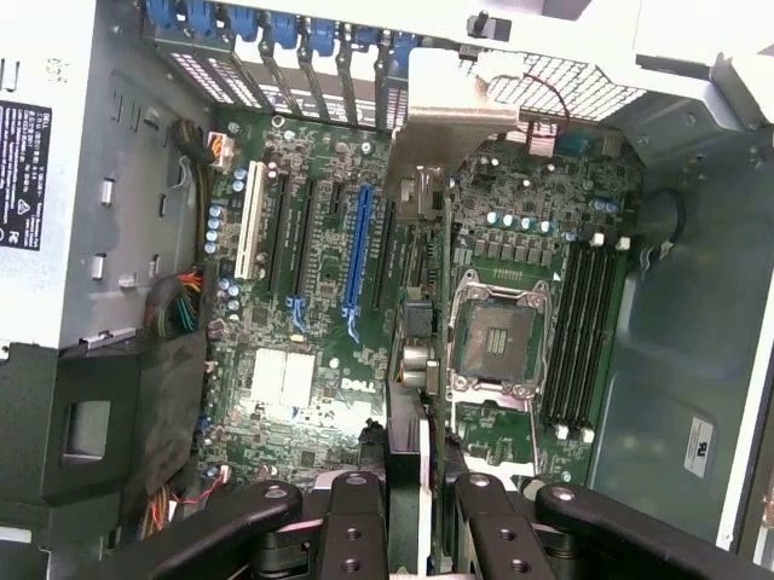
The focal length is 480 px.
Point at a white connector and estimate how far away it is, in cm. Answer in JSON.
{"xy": [256, 174], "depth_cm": 34.4}
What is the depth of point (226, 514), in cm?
9.0
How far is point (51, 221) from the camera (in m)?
0.214
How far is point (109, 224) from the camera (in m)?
0.245
